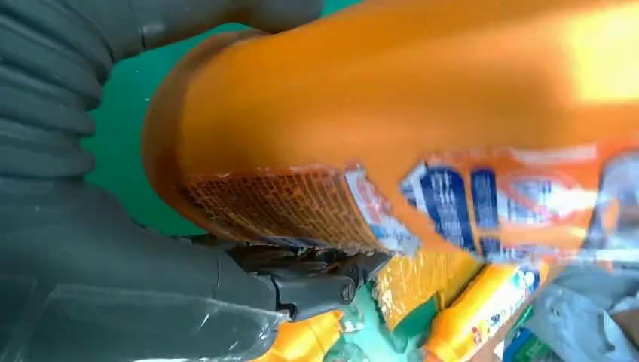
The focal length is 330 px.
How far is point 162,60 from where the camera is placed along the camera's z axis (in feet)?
0.718

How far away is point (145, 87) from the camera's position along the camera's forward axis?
218 millimetres

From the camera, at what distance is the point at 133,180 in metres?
0.230

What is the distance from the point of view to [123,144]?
22.0 centimetres

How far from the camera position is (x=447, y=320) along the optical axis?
50.5 cm

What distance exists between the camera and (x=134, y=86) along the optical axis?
0.214 metres

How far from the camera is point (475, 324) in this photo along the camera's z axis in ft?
1.633

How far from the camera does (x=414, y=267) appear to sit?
44.8 centimetres

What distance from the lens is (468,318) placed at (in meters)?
0.498

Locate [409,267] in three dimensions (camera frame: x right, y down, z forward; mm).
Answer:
(122, 114, 442)
